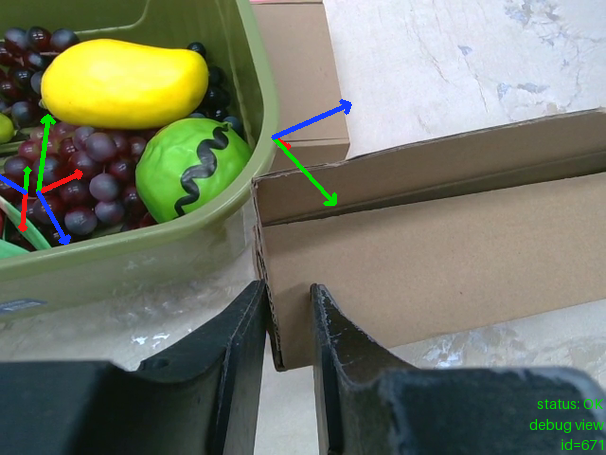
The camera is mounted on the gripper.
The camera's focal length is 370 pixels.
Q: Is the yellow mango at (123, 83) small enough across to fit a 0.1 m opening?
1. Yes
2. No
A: 1. Yes
